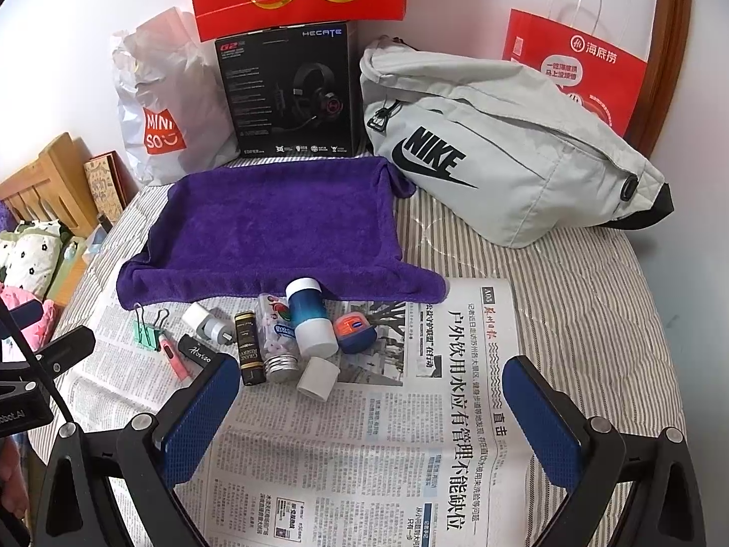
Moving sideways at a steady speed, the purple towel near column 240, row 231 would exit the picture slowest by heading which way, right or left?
right
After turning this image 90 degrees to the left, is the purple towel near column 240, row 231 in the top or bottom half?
bottom
